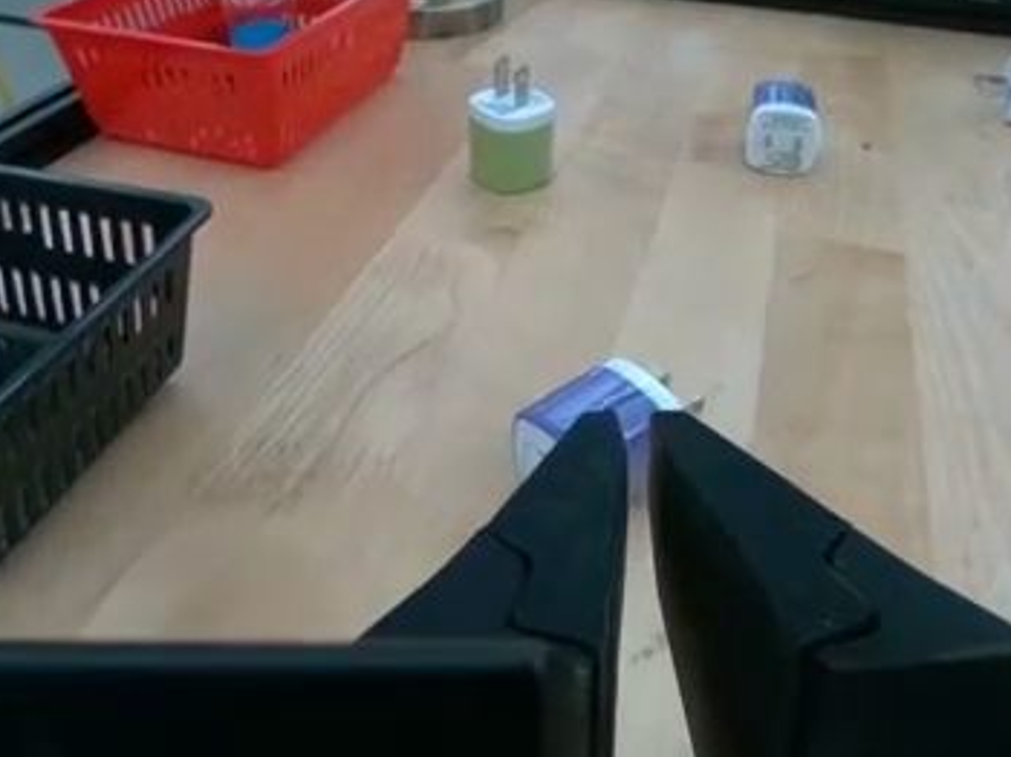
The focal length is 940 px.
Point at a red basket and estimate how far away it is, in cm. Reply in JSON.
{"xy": [197, 96], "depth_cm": 37.5}
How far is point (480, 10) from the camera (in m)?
0.54
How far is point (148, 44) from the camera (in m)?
0.36
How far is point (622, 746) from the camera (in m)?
0.19
